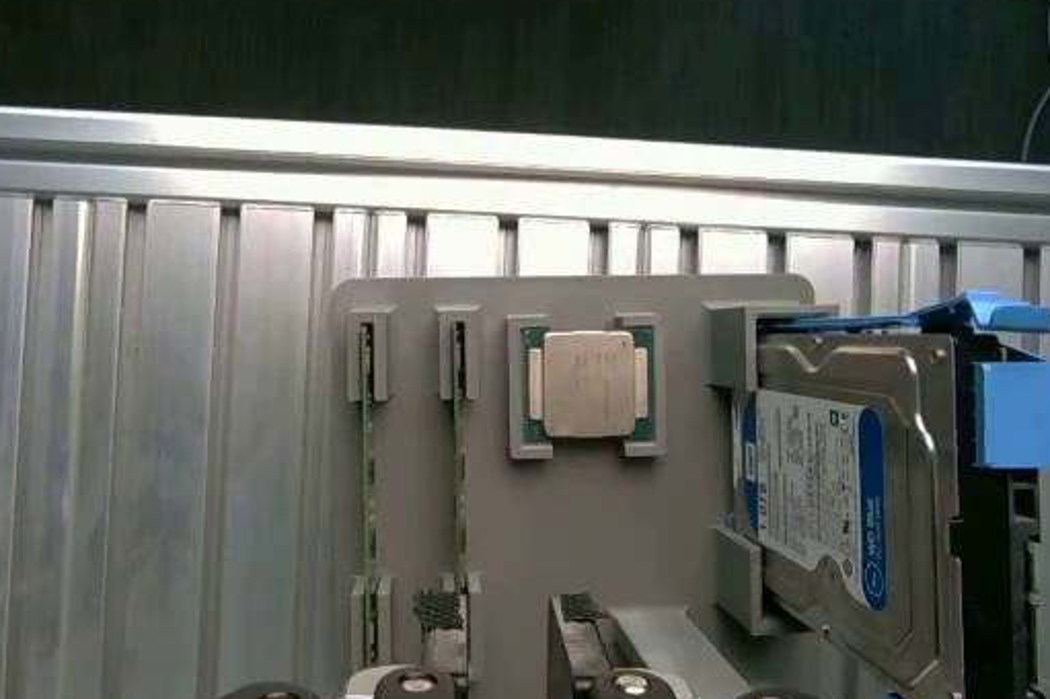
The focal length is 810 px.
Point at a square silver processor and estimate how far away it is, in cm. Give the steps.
Pixel: (590, 379)
Edge pixels: (533, 384), (646, 384)
Span in pixels = 646 - 533 = 113 px
True span ≈ 4.7 cm
Depth = focal length · true span / span in pixels = 810 · 4.7 / 113 = 33.7 cm
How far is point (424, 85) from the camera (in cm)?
121.5
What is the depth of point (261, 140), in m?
0.35
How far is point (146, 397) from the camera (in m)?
0.34
